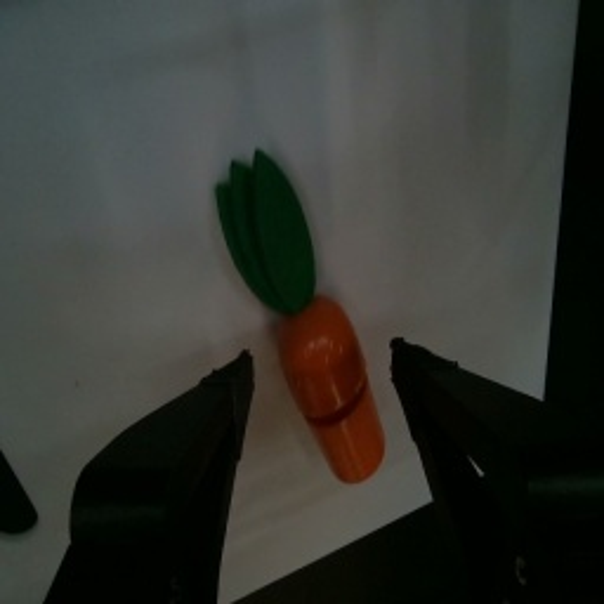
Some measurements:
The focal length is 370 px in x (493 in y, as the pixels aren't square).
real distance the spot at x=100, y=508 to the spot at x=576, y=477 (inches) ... 4
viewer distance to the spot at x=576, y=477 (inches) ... 3
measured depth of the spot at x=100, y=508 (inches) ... 3
